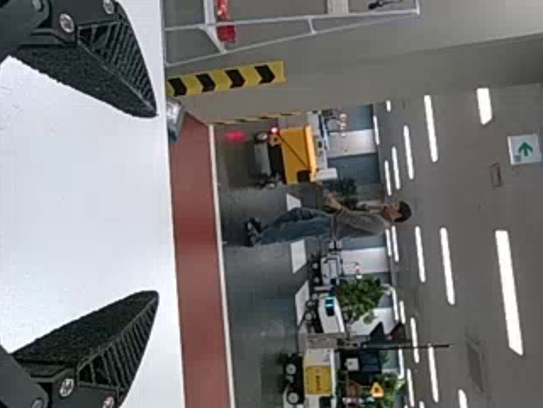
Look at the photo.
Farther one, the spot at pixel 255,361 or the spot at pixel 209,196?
the spot at pixel 255,361
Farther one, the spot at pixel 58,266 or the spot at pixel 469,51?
the spot at pixel 469,51
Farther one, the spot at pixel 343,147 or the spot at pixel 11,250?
the spot at pixel 343,147
